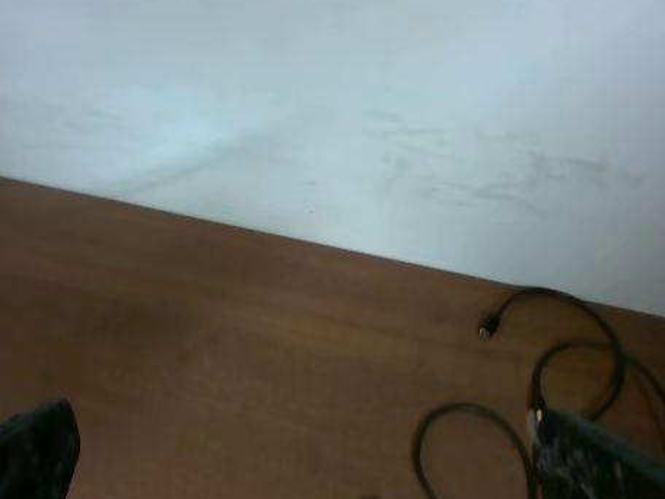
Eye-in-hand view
Operator: Say how far point (603,368) is from point (592,361). Measure in inches. Leave out the unit.
Robot: 0.5
Operator: What is the true 3D distance from point (26,304) to point (414,343), in inches? Leave out the unit.
Robot: 18.2
Operator: Less than 29 inches from the camera: is that where point (26,304) is?
Robot: Yes.
Operator: How far from the camera would you say point (646,184) is, in inches? Leave out the unit.
Robot: 18.0
Operator: What's the distance to point (273,301) from the camera position, in inches? Leave out the unit.
Robot: 22.4
Operator: Out of point (193,241) and point (603,368), which is closer in?
Robot: point (603,368)
